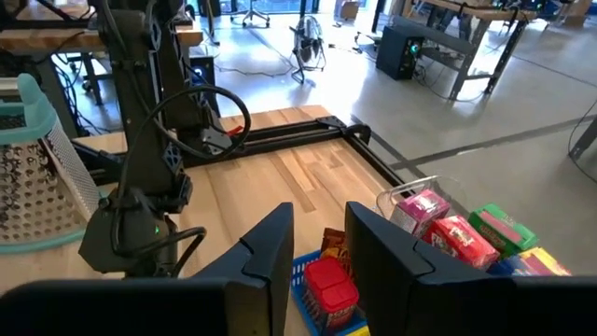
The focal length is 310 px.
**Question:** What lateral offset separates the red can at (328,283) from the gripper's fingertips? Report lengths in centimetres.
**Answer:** That's 2.6 centimetres right.

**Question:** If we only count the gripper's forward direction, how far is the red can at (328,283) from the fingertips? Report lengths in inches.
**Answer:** Approx. 7.5 inches.

